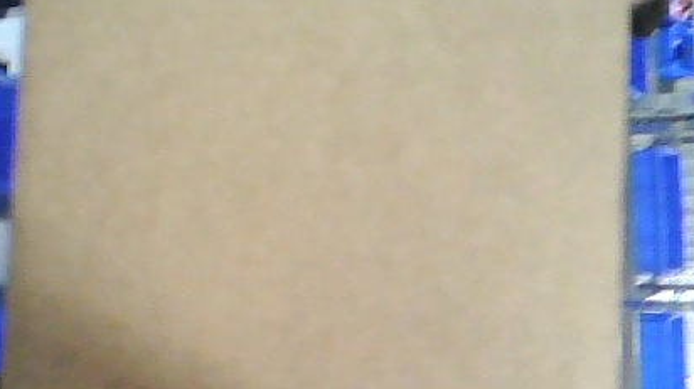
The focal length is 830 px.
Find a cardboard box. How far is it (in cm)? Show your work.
Pixel: (314, 162)
Opposite edges: (13, 221), (621, 236)
Size in the image = sqrt((621 - 13)^2 + (236 - 221)^2) = 608 px
Physical size ≈ 5.7 cm
Depth = focal length * physical size / size in the image = 830 * 5.7 / 608 = 7.8 cm
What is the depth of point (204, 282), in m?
0.080
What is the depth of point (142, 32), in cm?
8.1
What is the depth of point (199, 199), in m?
0.080
